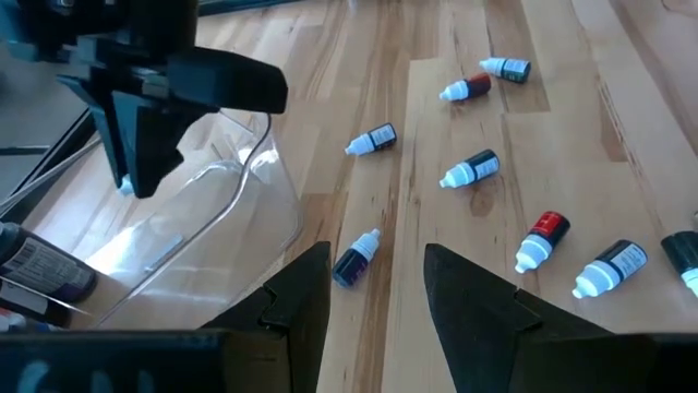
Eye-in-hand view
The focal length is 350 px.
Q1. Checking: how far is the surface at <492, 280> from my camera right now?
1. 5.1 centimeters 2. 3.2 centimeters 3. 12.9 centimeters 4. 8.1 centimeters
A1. 4

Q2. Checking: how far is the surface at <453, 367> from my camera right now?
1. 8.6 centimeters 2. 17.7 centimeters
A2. 1

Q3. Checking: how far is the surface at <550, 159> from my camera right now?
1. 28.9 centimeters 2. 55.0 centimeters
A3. 1

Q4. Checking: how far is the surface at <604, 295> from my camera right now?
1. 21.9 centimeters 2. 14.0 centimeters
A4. 1

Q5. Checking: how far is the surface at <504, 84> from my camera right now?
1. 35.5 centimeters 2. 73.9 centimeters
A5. 1

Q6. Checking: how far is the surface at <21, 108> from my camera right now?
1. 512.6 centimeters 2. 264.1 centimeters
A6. 2

